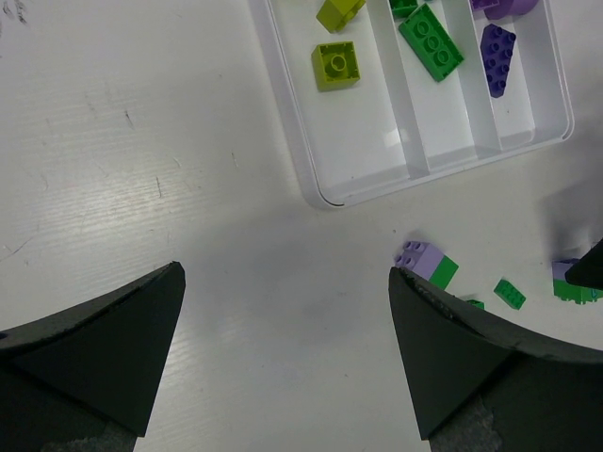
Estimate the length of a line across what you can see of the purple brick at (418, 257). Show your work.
Physical size ≈ 3.3 cm
Edges: (403, 250), (436, 266)
Size in the image = √((436 - 403)² + (266 - 250)²) = 37 px
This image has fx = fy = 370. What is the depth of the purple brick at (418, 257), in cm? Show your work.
Depth = focal length × physical size / size in the image = 370 × 3.3 / 37 = 33.0 cm
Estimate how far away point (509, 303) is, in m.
0.39
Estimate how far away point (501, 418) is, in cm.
6.8
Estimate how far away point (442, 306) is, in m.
0.10
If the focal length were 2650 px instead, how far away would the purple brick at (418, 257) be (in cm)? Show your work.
Depth = focal length × physical size / size in the image = 2650 × 3.3 / 37 = 236.4 cm
